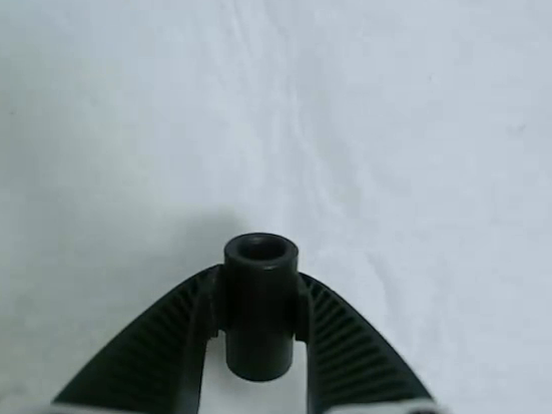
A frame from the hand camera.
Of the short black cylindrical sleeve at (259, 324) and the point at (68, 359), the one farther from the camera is the point at (68, 359).
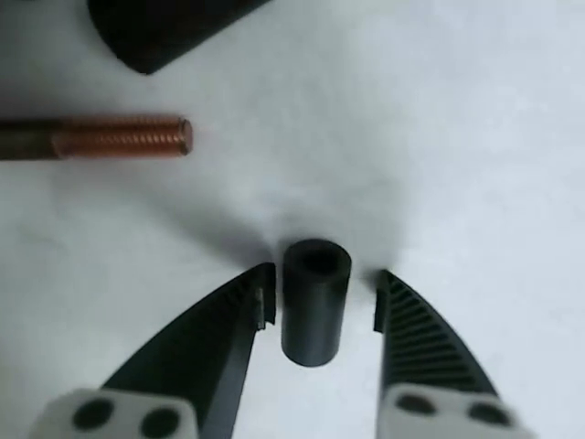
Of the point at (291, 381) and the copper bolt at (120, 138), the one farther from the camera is the point at (291, 381).
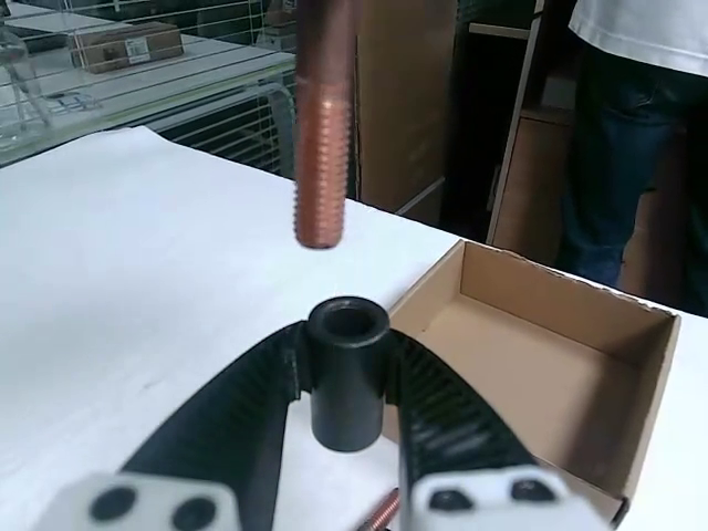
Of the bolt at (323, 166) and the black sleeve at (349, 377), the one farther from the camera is the black sleeve.
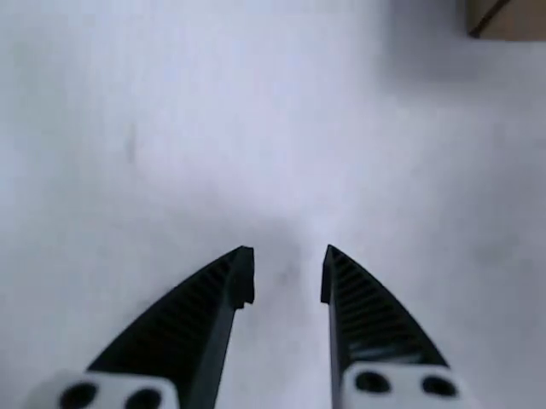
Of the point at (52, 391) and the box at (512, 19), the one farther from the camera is the box at (512, 19).
